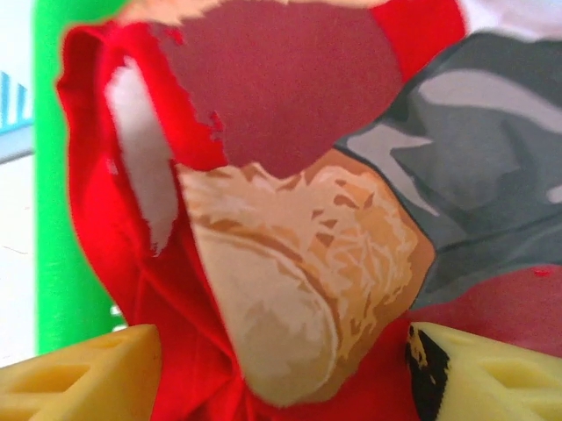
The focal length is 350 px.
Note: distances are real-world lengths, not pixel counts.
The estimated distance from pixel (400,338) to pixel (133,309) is 3.3 inches.
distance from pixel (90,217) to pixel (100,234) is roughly 0.3 inches
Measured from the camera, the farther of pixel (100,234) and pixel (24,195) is pixel (24,195).
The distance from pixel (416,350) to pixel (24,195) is 10.0 inches.
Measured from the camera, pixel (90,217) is 4.5 inches away.
